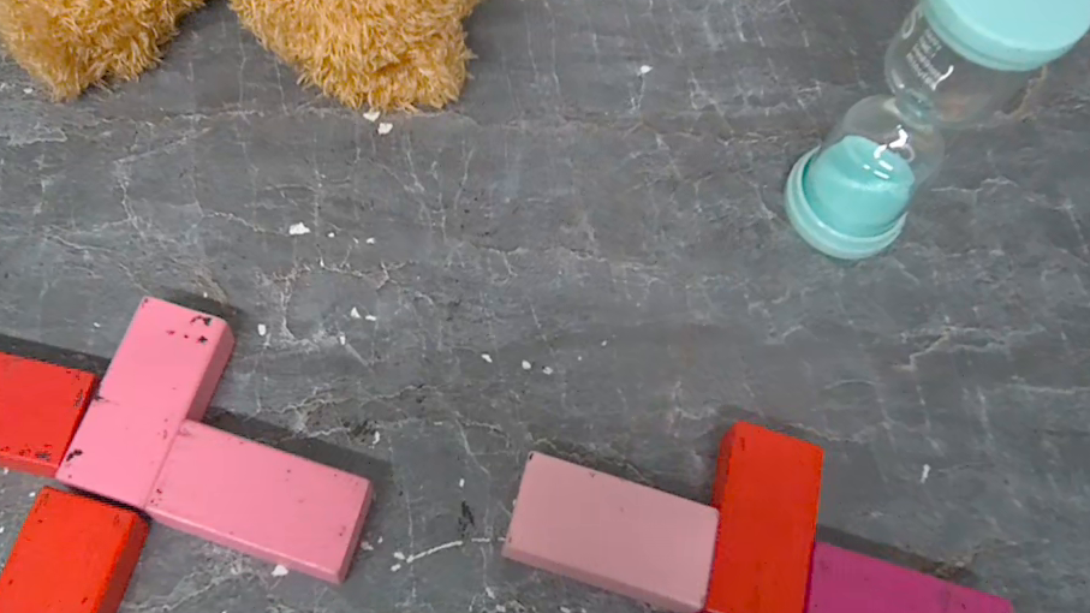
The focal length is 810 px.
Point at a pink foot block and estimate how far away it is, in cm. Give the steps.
Location: (599, 530)
Endpoints: (514, 503), (710, 565)
Span in pixels = √((710 - 514)² + (565 - 503)²) = 206 px
Actual span ≈ 6.0 cm
Distance = focal length · actual span / span in pixels = 810 · 6.0 / 206 = 23.6 cm
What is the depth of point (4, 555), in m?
0.24
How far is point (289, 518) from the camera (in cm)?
23.7
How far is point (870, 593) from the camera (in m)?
0.24
